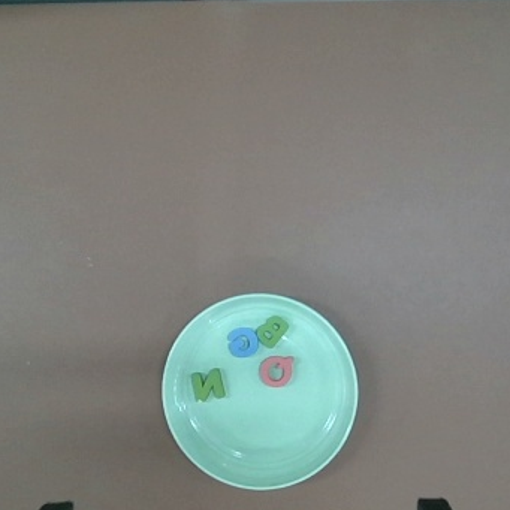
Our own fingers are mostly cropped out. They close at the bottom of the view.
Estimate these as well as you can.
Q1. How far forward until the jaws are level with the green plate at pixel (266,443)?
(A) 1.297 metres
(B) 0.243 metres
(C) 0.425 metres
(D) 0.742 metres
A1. (C)

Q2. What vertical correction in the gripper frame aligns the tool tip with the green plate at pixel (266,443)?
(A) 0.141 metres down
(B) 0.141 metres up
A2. (A)

